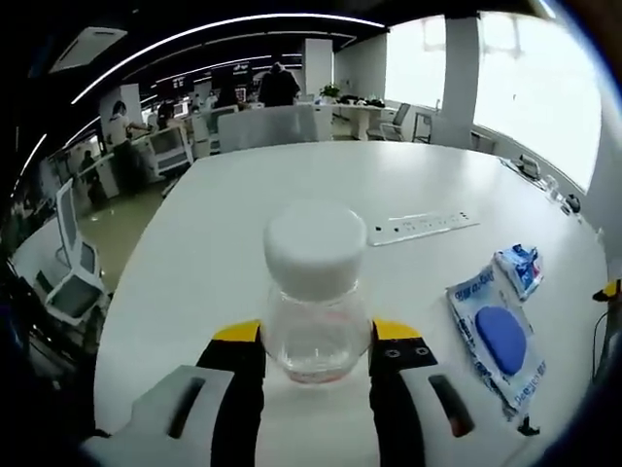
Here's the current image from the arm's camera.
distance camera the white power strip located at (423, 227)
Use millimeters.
338
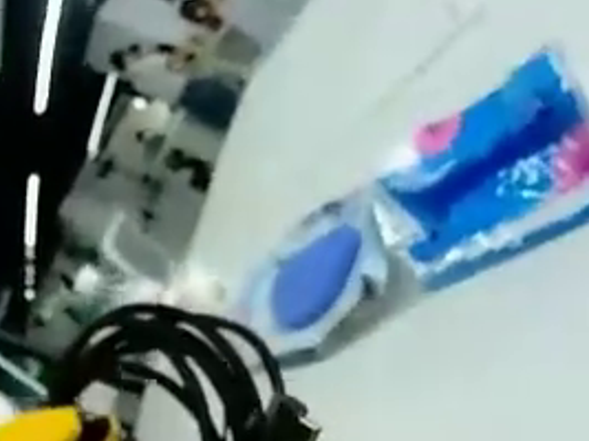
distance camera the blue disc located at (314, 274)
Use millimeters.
353
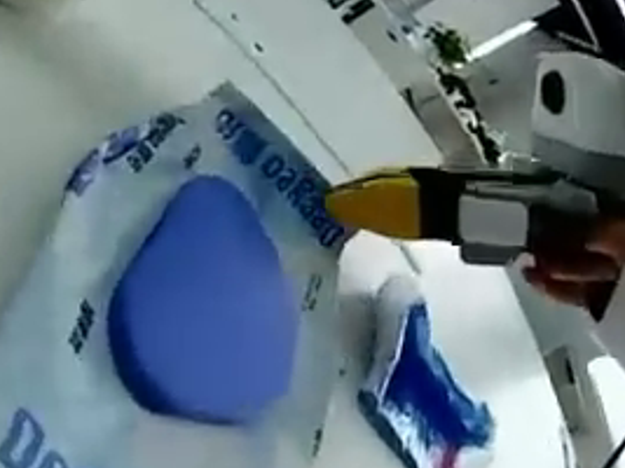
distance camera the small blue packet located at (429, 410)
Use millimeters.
284
